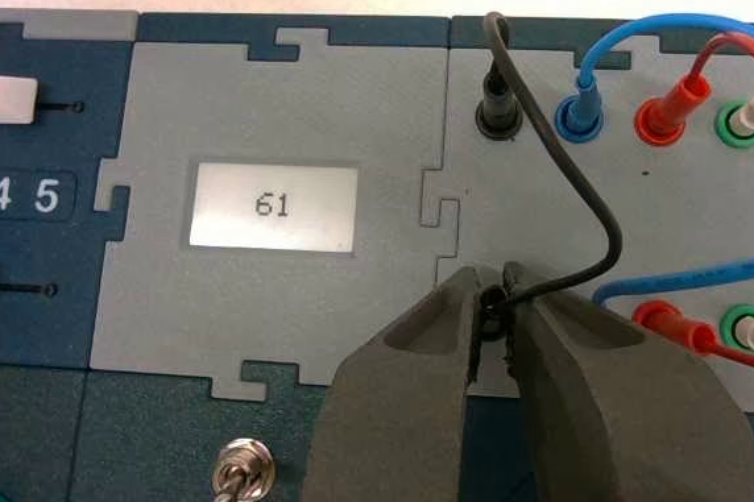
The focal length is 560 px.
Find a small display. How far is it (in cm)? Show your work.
Pixel: (266, 206)
Opposite edges: (194, 203), (354, 210)
Size in the image = √((354 − 194)² + (210 − 203)²) = 160 px
True size ≈ 5.0 cm
Distance from the camera = focal length × true size ÷ size in the image = 560 × 5.0 ÷ 160 = 17.5 cm
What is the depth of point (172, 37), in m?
0.18
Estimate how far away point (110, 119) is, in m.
0.17
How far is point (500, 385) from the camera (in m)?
0.16
